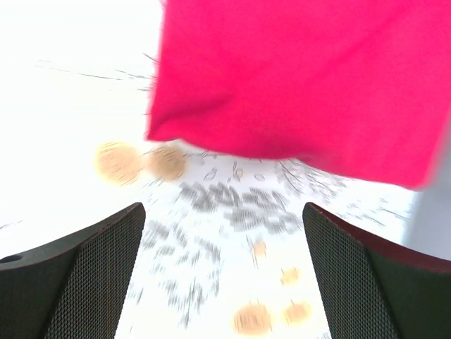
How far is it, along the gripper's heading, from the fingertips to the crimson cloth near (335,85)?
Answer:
approx. 10.5 cm
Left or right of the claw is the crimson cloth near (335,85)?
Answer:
right
